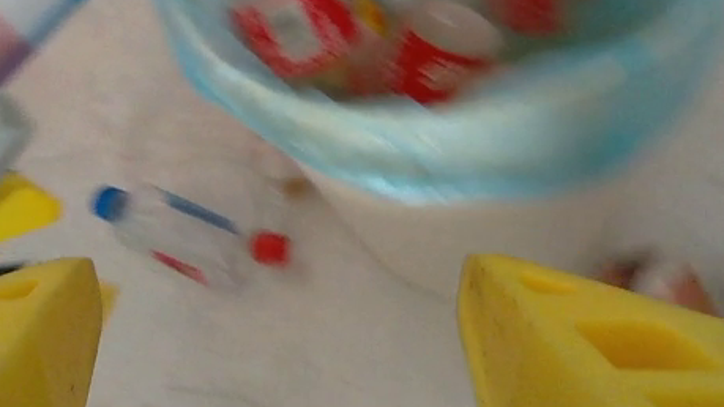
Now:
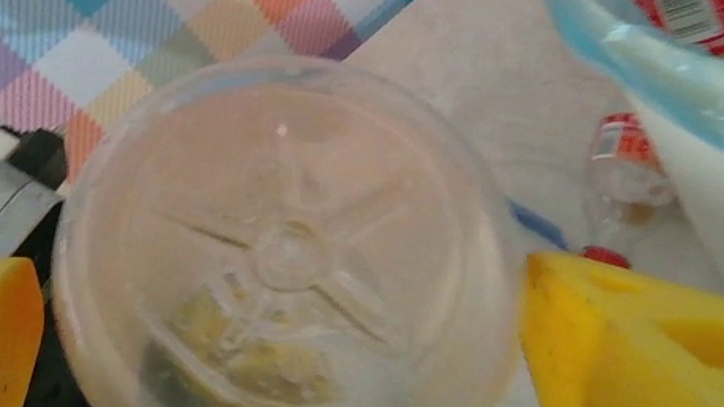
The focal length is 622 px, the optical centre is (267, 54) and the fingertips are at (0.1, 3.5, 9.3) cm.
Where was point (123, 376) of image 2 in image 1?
out of view
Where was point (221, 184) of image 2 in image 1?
out of view
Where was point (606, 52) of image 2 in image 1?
[217, 92]
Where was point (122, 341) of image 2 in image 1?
out of view
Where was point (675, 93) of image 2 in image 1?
[273, 127]
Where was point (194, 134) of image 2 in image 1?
out of view
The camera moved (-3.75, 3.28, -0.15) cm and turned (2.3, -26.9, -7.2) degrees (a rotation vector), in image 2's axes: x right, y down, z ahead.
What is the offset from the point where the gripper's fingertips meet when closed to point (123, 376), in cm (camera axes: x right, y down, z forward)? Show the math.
Same point in image 1: out of view, so can't triangulate
Estimated depth ≈ 8.3 cm
Right of the camera = (x - centre x) × depth / focal length = (123 - 267) × 8.3 / 622 = -1.9 cm
Down from the camera = (y - centre y) × depth / focal length = (376 - 54) × 8.3 / 622 = 4.3 cm
Offset = (right, down, depth) - fingertips = (-1.9, 4.3, 8.3) - (0.1, 3.5, 9.3) = (-2.0, 0.8, -1.0) cm
Between the fingers? maybe
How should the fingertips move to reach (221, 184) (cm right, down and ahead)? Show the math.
Same point in image 1: out of view, so can't triangulate
Estimated depth ≈ 9.8 cm
Right of the camera = (x - centre x) × depth / focal length = (221 - 267) × 9.8 / 622 = -0.7 cm
Down from the camera = (y - centre y) × depth / focal length = (184 - 54) × 9.8 / 622 = 2.0 cm
Offset = (right, down, depth) - fingertips = (-0.7, 2.0, 9.8) - (0.1, 3.5, 9.3) = (-0.8, -1.5, 0.5) cm
Between the fingers? maybe
